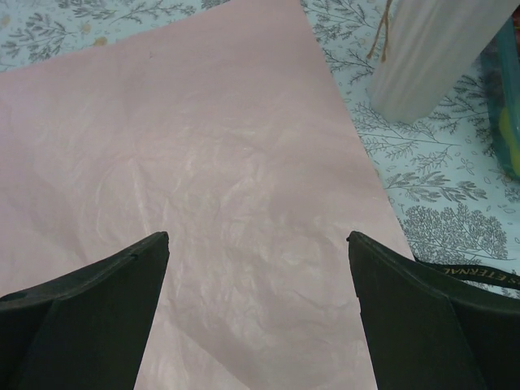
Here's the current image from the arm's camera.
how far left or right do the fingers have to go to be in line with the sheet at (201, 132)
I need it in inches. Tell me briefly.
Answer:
About 2.9 in to the left.
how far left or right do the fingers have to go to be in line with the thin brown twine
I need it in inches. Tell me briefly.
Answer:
About 4.6 in to the right.
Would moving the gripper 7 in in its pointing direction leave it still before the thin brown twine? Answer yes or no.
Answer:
yes
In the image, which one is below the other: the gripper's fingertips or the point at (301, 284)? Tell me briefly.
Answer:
The point at (301, 284) appears below the gripper's fingertips in the image.
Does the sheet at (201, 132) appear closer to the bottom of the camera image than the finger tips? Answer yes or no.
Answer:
No.
